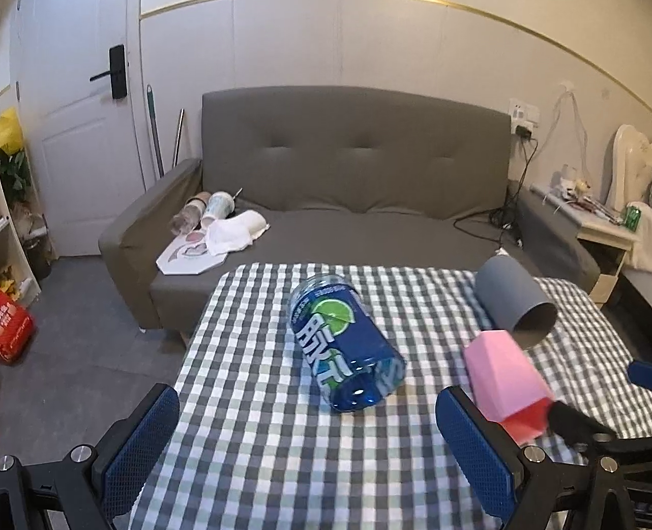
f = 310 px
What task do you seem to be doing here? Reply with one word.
Grasping
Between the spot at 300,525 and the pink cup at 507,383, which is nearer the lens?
spot at 300,525
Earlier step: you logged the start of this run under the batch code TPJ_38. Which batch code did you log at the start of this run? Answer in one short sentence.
The batch code I logged was TPJ_38.
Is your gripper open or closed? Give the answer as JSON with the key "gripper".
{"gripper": "open"}
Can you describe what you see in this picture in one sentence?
A blue printed cup, a grey cylinder and a pink cup lie on a checkered cloth in front of a grey sofa, with black gripper jaws with blue pads in the foreground.
